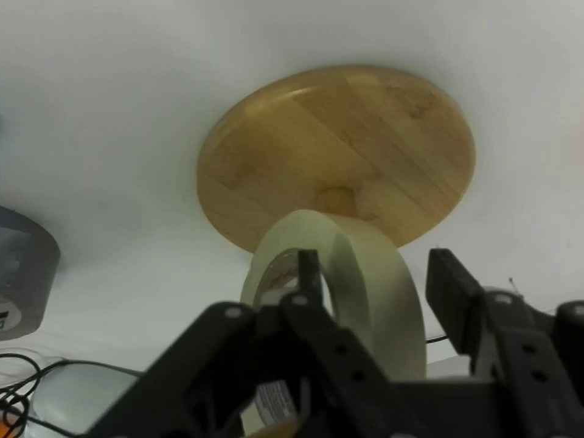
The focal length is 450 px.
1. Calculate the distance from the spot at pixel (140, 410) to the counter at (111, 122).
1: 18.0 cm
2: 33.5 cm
1
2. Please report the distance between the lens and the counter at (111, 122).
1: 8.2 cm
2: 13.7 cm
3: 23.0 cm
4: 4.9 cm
3
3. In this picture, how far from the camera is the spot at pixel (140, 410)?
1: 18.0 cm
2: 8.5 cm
2
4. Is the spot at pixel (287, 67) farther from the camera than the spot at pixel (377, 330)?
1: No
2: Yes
2
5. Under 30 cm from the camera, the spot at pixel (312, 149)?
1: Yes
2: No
1
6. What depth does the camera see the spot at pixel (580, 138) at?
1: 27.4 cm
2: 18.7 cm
1
